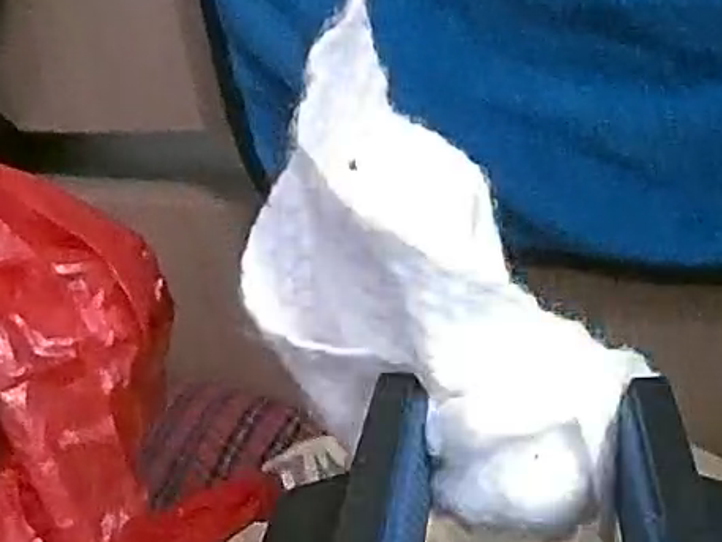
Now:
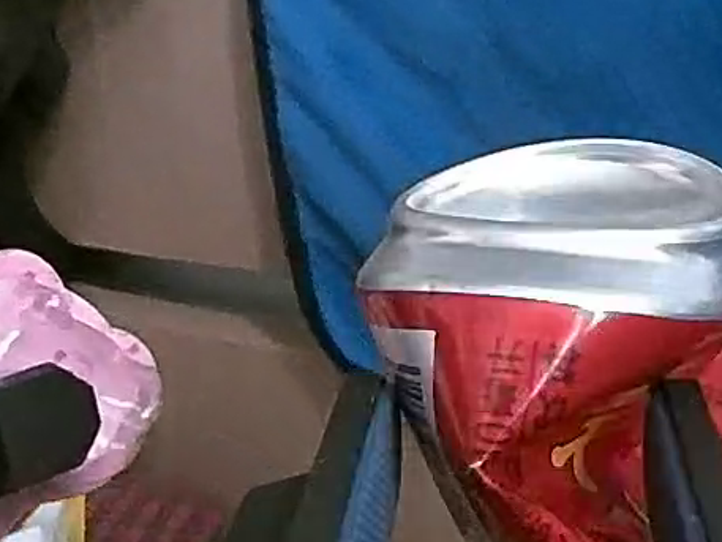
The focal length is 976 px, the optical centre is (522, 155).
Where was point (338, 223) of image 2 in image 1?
[270, 68]
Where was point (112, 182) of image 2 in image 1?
[57, 62]
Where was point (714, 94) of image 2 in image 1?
out of view
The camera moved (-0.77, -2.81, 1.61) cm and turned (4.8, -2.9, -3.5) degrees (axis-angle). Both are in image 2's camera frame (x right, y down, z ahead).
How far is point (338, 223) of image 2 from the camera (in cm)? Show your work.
In image 1: (270, 68)
Lens distortion: small
With the camera's turn undone = (270, 68) rotated by (-4.8, 2.9, 3.5) degrees = (326, 137)
Parallax in y = 137 - 223 = -86 px
Pixels from centre = 137 - 155 = -18 px
Depth = (focal length · move down - pixels from centre · move ahead) / parallax = (976 · (-2.81) - (-18) · 1.61) / (-86) = (-2742.56 - (-28.98)) / (-86) = -2713.58 / (-86) = 31.6 cm
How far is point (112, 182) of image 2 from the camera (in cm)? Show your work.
In image 1: (57, 62)
Lens distortion: too large to triangulate
Depth by eye ≈ 36.3 cm
